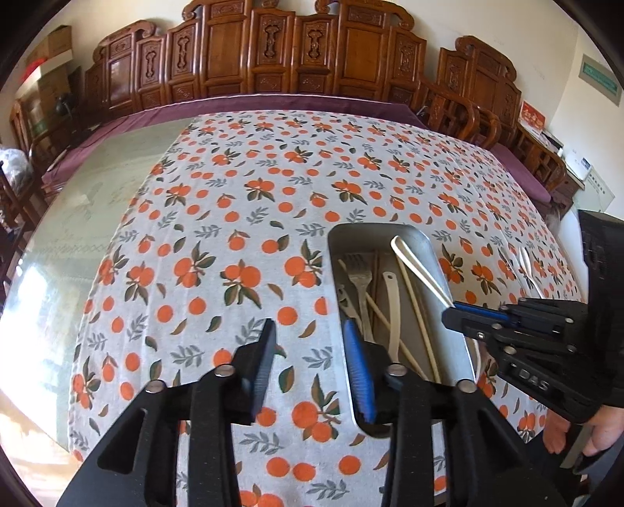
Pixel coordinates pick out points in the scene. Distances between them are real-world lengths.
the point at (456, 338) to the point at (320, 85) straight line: 1284 millimeters
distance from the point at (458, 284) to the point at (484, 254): 104 millimeters
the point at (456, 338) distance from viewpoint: 199 millimeters
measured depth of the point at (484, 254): 328 millimeters
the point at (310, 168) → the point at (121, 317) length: 377 millimeters
